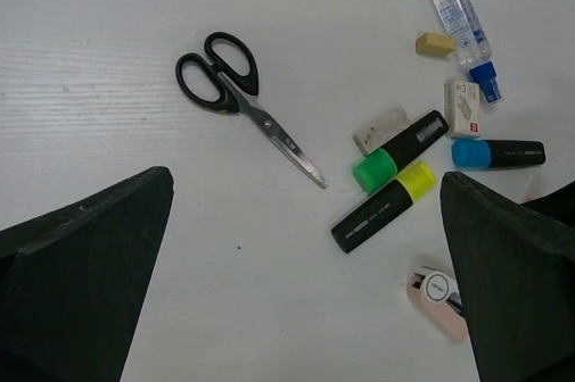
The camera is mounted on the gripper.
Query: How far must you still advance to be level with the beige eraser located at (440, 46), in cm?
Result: roughly 24.4 centimetres
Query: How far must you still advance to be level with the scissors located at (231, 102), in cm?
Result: roughly 16.0 centimetres
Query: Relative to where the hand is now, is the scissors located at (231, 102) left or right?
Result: left
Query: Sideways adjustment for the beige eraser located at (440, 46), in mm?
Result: 117 millimetres right
